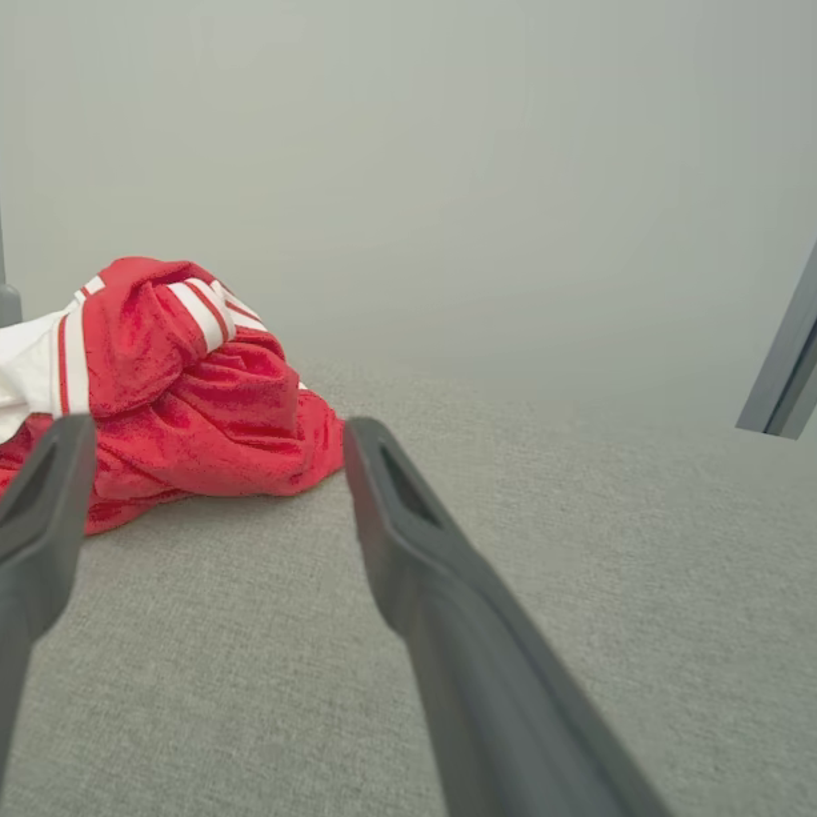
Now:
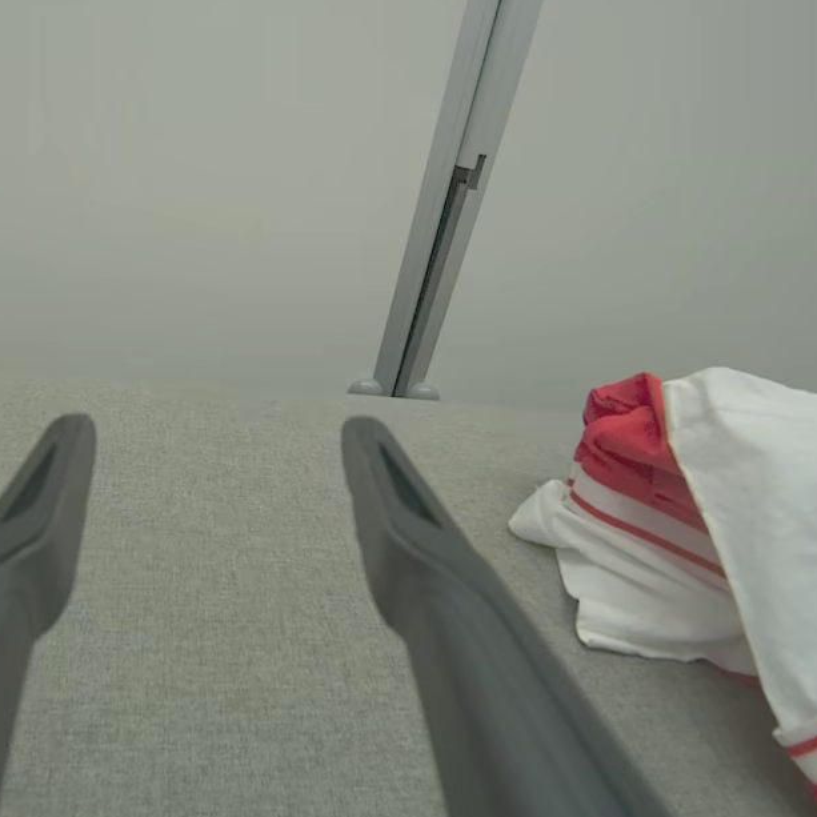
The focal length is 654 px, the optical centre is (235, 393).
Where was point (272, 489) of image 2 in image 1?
[670, 481]
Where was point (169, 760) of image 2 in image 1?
[612, 636]
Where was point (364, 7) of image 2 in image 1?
[774, 51]
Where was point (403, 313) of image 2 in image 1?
[780, 361]
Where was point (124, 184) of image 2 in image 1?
[498, 217]
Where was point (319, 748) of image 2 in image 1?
[738, 662]
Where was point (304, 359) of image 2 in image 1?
[656, 396]
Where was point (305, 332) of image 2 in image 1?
[662, 369]
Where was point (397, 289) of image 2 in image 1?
[777, 335]
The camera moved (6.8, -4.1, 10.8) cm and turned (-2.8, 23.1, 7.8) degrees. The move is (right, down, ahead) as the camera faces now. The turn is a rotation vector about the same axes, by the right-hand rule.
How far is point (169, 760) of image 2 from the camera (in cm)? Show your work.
In image 1: (612, 636)
Lens distortion: small
Corrected for the turn = (612, 636) rotated by (2.8, -23.1, -7.8) degrees = (334, 542)
Shift in y = 542 - 760 = -218 px
Pixels from centre = 542 - 393 = 149 px
Depth = (focal length · move down - pixels from centre · move ahead) / shift = (654 · (-4.1) - 149 · 10.8) / (-218) = (-2681.4 - 1609.2) / (-218) = -4290.6 / (-218) = 19.7 cm
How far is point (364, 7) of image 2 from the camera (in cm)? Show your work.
In image 1: (774, 51)
Lens distortion: too large to triangulate
Depth by eye ≈ 58.3 cm
